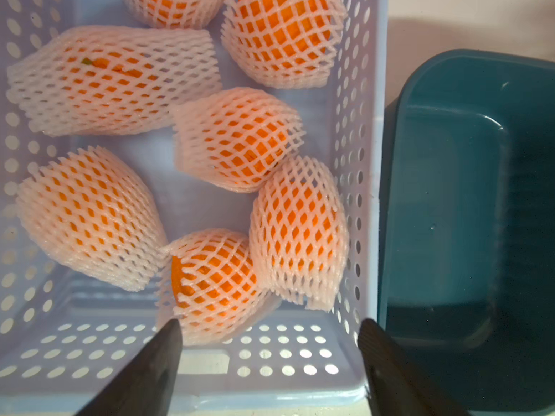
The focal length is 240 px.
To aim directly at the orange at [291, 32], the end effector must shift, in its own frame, up.
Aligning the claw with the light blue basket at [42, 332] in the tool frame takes 7 in left and 3 in down.
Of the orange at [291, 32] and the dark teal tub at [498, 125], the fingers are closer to the orange.
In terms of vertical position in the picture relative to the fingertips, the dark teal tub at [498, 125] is further up.
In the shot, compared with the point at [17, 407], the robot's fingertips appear higher.
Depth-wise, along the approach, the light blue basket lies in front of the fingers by 2 in.
